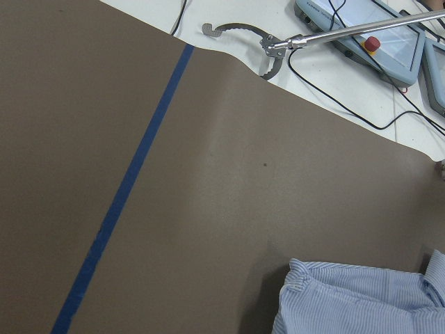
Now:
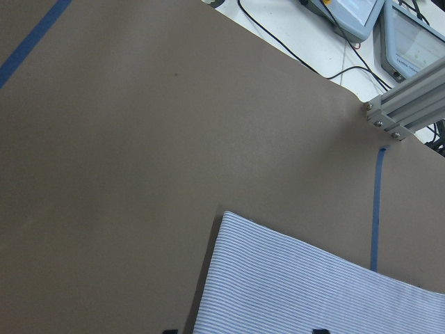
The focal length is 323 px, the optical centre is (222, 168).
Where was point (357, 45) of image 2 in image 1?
[404, 89]
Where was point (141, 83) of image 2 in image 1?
[236, 178]
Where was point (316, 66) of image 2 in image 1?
[369, 117]
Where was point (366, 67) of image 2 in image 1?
[417, 111]
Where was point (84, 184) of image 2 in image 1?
[205, 294]
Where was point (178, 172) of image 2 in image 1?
[283, 267]
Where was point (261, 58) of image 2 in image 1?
[334, 132]
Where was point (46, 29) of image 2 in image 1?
[150, 140]
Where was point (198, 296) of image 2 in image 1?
out of view
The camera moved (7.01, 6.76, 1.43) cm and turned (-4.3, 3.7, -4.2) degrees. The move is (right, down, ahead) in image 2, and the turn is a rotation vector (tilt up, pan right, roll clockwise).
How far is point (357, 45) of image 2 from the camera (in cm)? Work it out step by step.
Same point in image 1: (404, 89)
Lens distortion: small
With the camera's turn undone = (404, 89) rotated by (4.3, -3.7, 4.2) degrees = (387, 79)
Parallax in y = 79 − 45 = 34 px
Pixels from centre = 79 − 168 = -89 px
Depth = (focal length × move down − pixels from centre × move ahead) / parallax = (323 × 6.76 − (-89) × 1.43) / 34 = (2183.48 − (-127.27)) / 34 = 2310.75 / 34 = 68.0 cm
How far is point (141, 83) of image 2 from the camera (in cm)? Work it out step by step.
Same point in image 1: (236, 178)
Lens distortion: small
With the camera's turn undone = (236, 178) rotated by (4.3, -3.7, 4.2) degrees = (215, 154)
Parallax in x = 215 − 141 = 74 px
Pixels from centre = 215 − 222 = -7 px
Depth = (focal length × move right − pixels from centre × move ahead) / parallax = (323 × 7.01 − (-7) × 1.43) / 74 = (2264.23 − (-10.01)) / 74 = 2274.24 / 74 = 30.7 cm
